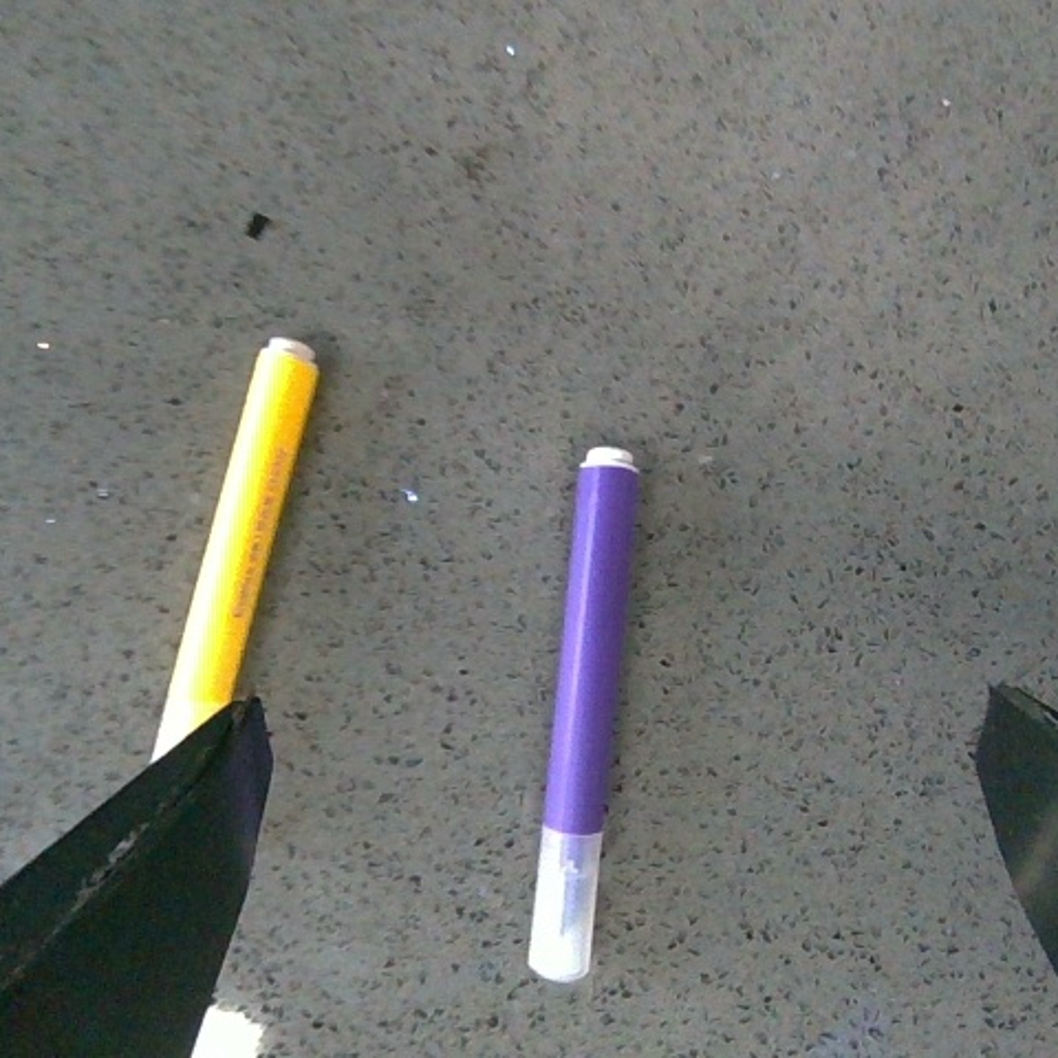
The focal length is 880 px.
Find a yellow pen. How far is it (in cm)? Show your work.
Pixel: (245, 532)
Opposite edges: (205, 544), (269, 561)
Size in the image = √((269 − 205)² + (561 − 544)²) = 66 px
Actual size ≈ 1.7 cm
Depth = focal length × actual size ÷ size in the image = 880 × 1.7 ÷ 66 = 22.7 cm
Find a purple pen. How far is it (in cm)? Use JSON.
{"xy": [594, 662], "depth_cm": 22.3}
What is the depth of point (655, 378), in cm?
24.2
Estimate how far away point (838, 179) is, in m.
0.25
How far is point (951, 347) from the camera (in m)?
0.24
